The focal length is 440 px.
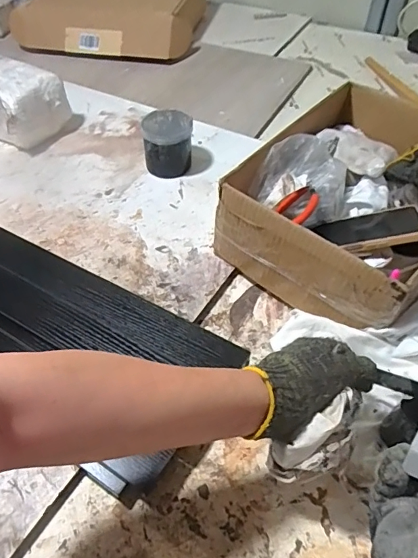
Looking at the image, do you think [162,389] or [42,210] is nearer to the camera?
[162,389]

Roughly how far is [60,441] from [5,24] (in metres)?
1.28

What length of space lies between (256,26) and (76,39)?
1.465 ft

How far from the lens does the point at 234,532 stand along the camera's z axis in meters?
0.41

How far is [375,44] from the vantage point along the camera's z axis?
111.1 centimetres

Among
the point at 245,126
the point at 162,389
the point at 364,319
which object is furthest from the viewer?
the point at 245,126

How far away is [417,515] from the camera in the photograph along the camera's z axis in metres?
0.33

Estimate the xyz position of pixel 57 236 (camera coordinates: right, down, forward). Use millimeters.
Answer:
(-236, -63, 672)

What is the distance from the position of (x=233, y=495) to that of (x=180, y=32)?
0.96m

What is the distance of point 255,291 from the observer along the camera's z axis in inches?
24.54

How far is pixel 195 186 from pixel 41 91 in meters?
0.32

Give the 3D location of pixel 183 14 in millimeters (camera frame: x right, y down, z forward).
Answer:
(-63, -580, 1041)

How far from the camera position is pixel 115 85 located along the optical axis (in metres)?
1.02

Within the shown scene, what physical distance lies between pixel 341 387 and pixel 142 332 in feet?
0.75

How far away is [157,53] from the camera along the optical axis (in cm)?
103.0

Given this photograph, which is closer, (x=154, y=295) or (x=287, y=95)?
(x=154, y=295)

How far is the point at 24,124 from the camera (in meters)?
0.78

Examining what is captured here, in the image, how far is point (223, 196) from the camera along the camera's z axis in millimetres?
551

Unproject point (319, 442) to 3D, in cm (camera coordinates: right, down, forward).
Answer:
(8.8, 13.4, 36.1)

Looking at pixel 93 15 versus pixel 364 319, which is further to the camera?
pixel 93 15

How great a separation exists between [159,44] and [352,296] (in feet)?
2.55

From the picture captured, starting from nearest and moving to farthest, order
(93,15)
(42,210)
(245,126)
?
(42,210) → (245,126) → (93,15)

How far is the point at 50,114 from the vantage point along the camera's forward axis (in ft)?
2.66
